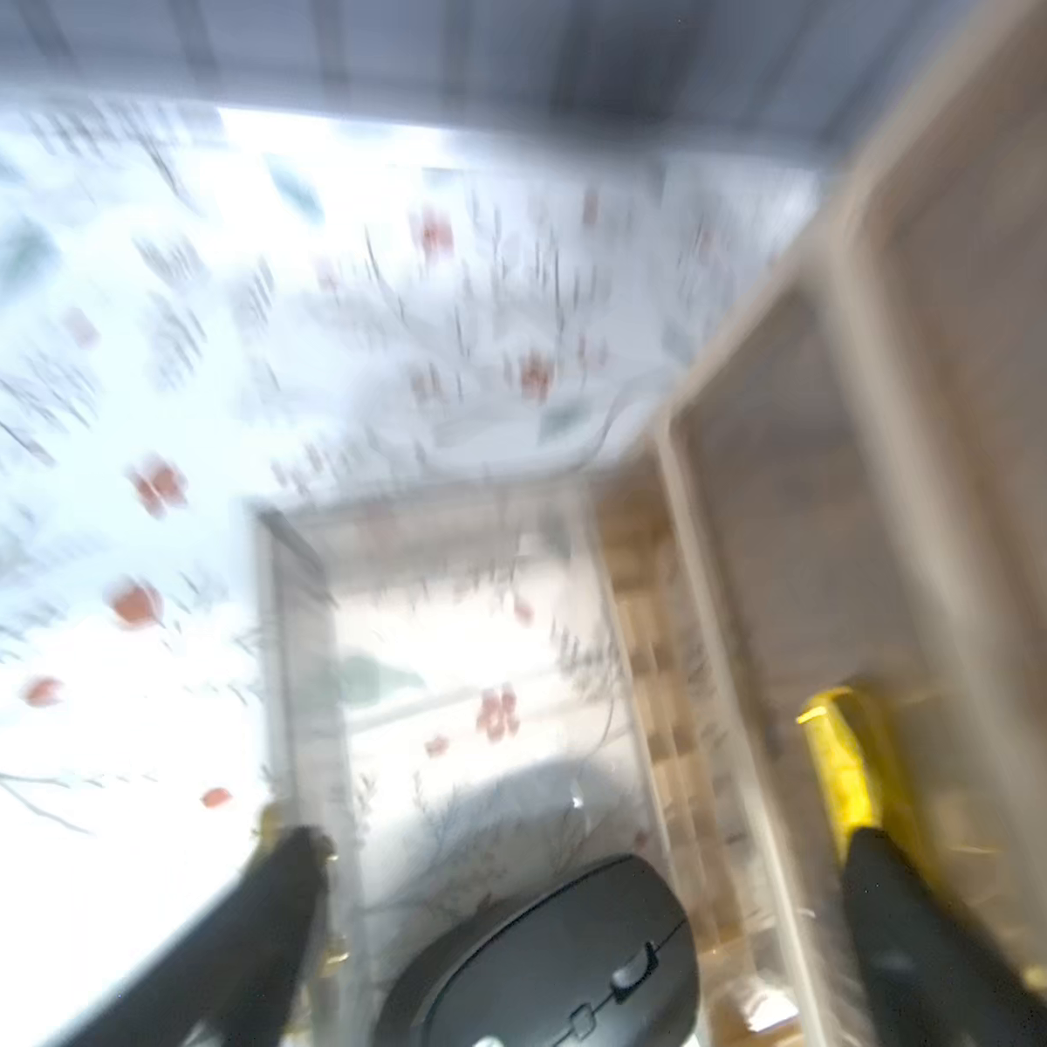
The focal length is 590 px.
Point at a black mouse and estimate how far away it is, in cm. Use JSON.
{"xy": [573, 965], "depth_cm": 16.7}
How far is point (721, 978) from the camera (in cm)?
21.3
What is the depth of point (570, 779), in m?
0.217
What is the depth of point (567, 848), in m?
0.211
